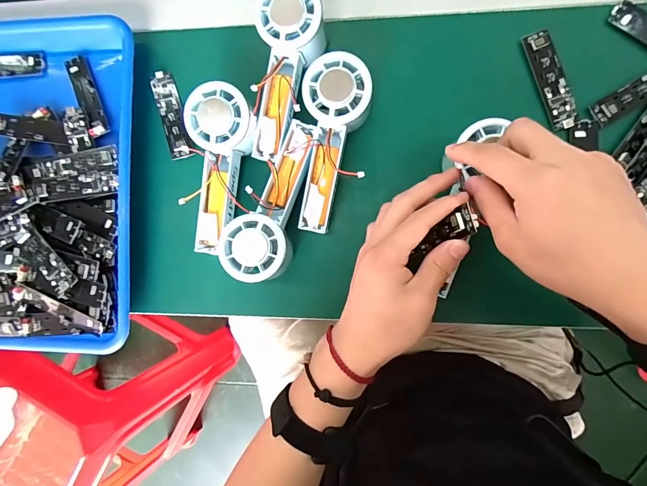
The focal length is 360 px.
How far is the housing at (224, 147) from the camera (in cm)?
34.4
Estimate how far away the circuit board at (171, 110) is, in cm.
37.5
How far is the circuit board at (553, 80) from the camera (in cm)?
33.2
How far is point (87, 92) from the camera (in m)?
0.377
